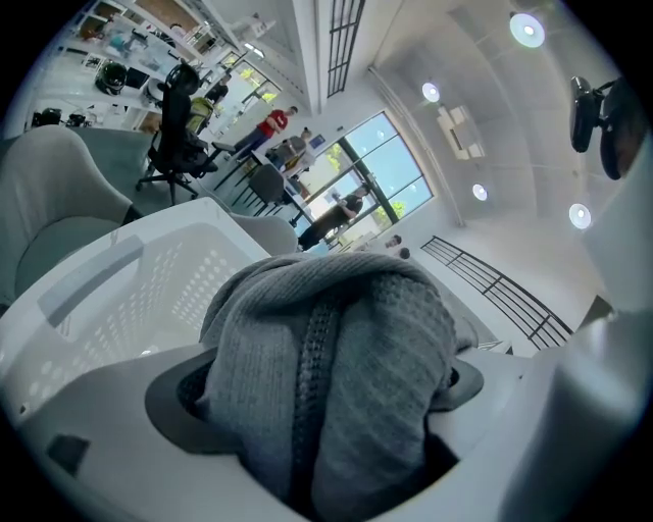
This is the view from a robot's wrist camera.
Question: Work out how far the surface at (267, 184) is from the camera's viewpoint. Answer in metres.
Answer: 1.74 meters

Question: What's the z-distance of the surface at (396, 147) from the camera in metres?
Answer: 4.33 meters

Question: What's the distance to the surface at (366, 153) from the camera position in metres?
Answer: 4.46 meters

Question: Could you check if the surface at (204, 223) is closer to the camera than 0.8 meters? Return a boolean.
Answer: True

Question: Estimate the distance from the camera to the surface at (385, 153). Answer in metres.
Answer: 4.44 meters

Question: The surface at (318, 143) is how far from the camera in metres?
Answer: 4.16 meters

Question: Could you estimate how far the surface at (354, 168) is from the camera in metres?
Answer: 4.67 meters

